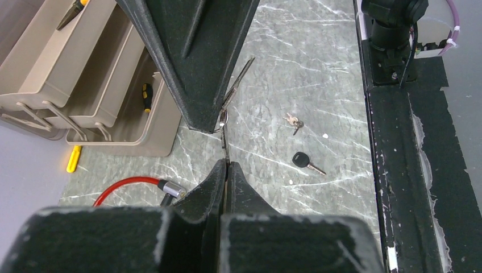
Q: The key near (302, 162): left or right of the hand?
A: Hmm, right.
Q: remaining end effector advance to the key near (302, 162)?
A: I'd say 0.166 m.
